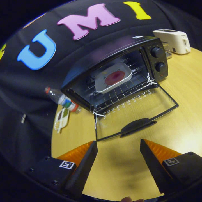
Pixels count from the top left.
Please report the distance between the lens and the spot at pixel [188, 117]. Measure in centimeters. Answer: 17.0 centimeters, roughly.
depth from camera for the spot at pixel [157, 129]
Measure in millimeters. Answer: Approximately 215 millimeters.
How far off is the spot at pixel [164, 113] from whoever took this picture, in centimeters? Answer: The depth is 21.9 centimeters.
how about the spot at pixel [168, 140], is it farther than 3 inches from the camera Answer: Yes
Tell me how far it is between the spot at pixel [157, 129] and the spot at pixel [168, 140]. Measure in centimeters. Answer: Approximately 5.2 centimeters.
